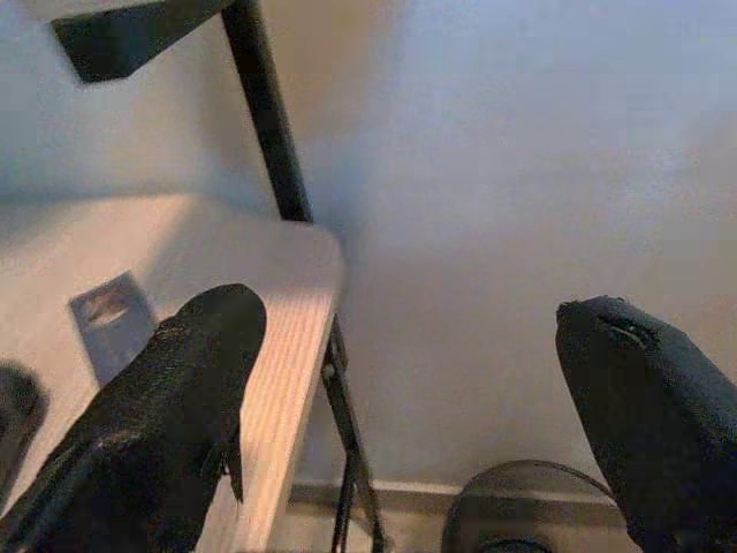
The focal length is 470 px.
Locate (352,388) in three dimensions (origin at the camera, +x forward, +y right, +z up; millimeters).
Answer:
(622, -24, -140)

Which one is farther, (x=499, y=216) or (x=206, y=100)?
(x=499, y=216)

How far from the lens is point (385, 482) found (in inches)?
32.13

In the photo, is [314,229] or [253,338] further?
[314,229]

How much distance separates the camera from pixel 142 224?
0.384 metres

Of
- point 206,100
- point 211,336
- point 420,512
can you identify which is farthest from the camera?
point 420,512

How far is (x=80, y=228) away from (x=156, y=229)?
0.074m

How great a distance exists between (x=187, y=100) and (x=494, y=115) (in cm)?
22.5

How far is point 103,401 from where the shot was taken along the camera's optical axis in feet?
0.209

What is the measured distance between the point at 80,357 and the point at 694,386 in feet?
1.049

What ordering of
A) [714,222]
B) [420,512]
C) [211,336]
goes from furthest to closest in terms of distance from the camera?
[420,512] → [714,222] → [211,336]

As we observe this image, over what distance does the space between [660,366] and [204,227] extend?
36.0cm

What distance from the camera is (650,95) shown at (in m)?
0.326

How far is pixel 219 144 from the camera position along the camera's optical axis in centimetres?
36.4

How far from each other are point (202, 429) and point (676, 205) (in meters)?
0.432

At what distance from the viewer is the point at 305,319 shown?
0.311 metres

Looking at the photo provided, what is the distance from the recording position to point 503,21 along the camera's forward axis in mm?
300

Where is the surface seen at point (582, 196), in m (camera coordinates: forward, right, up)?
(0.390, 0.176, 0.072)

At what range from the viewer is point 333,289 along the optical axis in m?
0.340

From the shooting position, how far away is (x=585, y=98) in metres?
0.332

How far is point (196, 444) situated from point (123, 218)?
381 mm

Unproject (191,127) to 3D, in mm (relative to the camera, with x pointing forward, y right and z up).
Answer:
(354, -135, 117)

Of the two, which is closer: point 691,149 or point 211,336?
point 211,336
